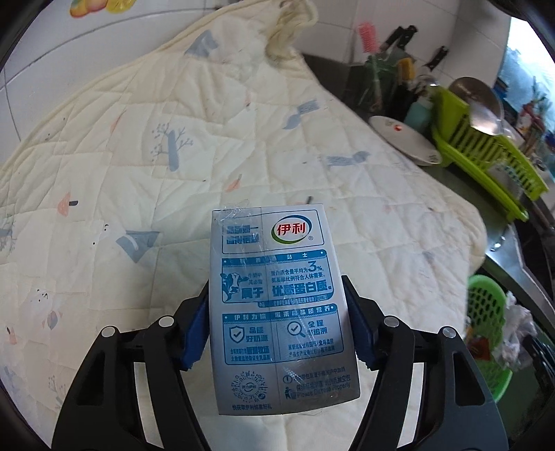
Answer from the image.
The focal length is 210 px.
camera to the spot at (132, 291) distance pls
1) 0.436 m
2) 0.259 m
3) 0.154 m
3
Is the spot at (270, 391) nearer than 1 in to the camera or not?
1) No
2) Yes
1
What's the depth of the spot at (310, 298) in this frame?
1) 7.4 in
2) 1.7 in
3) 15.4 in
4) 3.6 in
4
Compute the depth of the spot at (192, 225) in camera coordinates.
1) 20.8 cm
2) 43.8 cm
1
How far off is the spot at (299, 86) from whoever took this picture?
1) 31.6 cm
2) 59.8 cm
1
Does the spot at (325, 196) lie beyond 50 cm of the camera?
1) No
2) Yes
1
